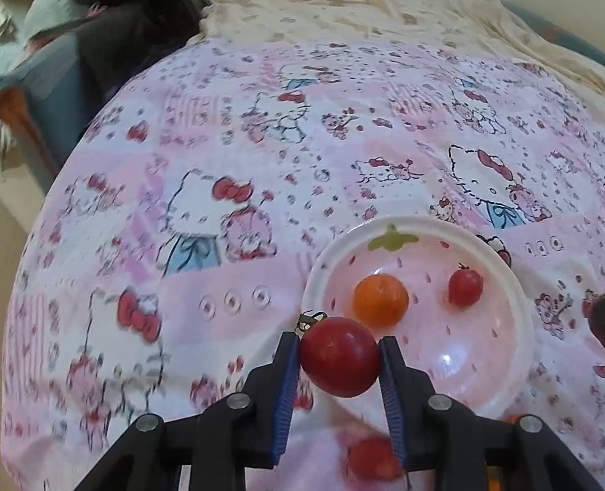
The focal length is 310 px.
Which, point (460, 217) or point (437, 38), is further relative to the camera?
point (437, 38)

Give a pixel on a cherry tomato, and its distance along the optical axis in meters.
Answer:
[466, 287], 0.236 meters

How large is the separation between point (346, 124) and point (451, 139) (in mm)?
146

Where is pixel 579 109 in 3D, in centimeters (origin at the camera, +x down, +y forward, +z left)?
(-37.7, 49.1, -69.5)

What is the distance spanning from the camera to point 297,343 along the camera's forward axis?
0.115 m

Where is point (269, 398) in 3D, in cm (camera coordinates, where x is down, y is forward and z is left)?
(4.3, 8.0, 1.0)

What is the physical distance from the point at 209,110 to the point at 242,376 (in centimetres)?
35.1

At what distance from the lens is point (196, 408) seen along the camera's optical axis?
198mm

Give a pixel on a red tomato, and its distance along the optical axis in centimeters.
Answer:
[339, 362], 10.6 centimeters

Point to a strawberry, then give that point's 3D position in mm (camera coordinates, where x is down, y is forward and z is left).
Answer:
[374, 460], at (132, 152, -41)

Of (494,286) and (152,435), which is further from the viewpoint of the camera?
(494,286)

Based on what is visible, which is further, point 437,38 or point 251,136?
point 437,38

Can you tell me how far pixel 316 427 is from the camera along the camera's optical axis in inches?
7.28

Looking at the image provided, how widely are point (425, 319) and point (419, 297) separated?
21mm

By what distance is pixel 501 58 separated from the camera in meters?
0.660

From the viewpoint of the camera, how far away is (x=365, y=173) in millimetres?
334

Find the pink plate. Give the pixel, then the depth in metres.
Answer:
(511, 380), 0.185 metres

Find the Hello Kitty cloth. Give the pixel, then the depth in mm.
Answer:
(246,185), 310 mm

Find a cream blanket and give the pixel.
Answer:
(386,0)

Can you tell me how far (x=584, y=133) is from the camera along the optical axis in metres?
0.430

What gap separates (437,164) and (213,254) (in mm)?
271

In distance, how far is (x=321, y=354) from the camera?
10.9 cm

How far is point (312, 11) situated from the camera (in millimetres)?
843
